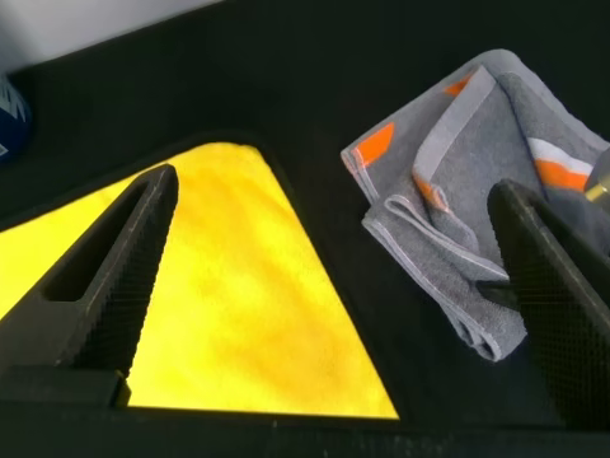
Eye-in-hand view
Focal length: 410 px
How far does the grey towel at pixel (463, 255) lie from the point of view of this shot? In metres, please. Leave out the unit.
0.314
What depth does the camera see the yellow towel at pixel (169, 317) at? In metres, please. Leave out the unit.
0.273
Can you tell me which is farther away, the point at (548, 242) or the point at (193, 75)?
point at (193, 75)
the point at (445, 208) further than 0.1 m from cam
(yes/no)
yes
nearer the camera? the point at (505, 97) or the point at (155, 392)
point at (155, 392)
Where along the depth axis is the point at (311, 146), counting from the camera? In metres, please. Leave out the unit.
0.330
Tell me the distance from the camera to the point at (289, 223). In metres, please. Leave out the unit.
0.304
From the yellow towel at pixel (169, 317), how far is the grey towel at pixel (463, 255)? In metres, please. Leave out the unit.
0.218
